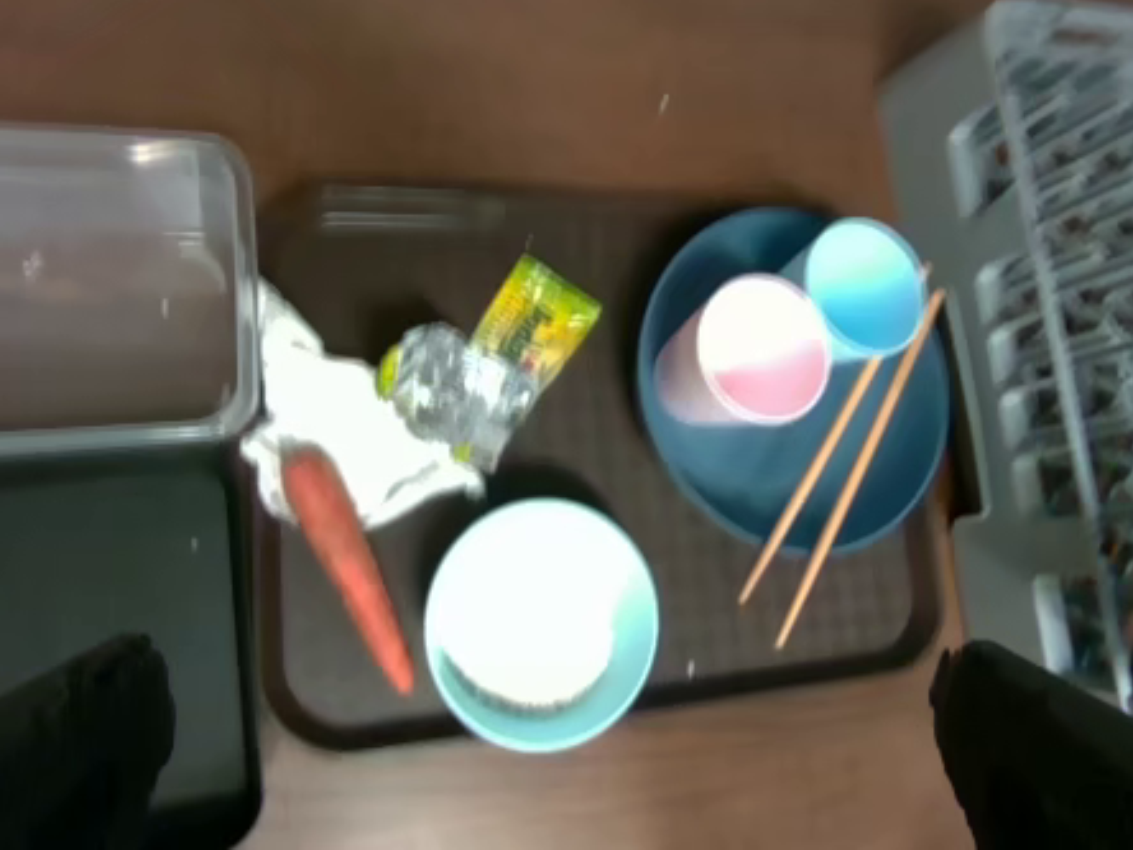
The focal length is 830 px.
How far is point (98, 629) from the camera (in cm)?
39.8
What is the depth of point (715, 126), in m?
0.55
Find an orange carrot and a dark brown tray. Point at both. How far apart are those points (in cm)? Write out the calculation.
Orange carrot: at (317, 491), depth ≈ 41.1 cm
Dark brown tray: at (389, 259), depth ≈ 47.2 cm
Difference in the image plane ≈ 12.7 cm
Depth difference = 47.2 − 41.1 = 6.1 cm
Distance = √(difference in the image plane² + depth difference²) = √(12.7² + 6.1²) = 14.1 cm
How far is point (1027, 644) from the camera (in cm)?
49.3
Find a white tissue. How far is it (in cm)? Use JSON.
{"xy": [327, 414], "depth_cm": 43.2}
